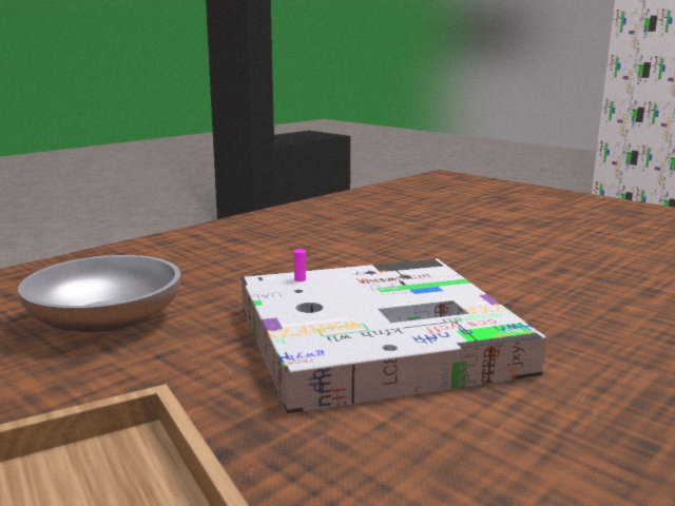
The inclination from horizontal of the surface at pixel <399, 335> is 0°.
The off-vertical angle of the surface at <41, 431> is 0°.
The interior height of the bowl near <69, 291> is 2.2 cm.
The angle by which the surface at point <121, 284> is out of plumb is 52°.
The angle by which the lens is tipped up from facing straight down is 72°.
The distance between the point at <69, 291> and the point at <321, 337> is 17.6 cm.
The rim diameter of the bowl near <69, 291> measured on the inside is 8.1 cm.
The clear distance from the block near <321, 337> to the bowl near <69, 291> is 3.5 cm.
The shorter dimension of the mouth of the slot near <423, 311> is 2.0 cm.
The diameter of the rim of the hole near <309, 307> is 1.5 cm.
